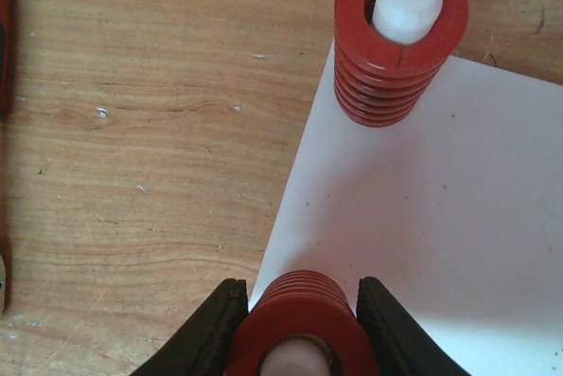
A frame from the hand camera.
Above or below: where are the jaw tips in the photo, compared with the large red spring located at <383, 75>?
Below.
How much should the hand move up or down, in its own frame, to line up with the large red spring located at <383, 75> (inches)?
Up: 2.1 inches.
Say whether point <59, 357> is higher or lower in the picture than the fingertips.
Lower.
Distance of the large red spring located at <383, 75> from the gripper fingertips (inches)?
2.3 inches.
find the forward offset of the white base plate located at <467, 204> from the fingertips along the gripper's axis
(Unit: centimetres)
3.7 centimetres.
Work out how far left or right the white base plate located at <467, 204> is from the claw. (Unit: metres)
Right: 0.056 metres.
